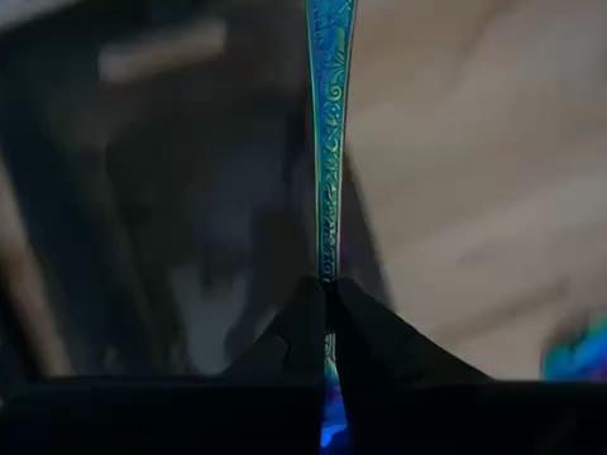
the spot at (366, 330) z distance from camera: 75 mm
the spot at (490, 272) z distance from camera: 250 mm
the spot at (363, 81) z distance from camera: 243 mm
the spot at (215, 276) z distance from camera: 239 mm
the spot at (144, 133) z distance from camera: 235 mm
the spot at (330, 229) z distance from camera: 101 mm
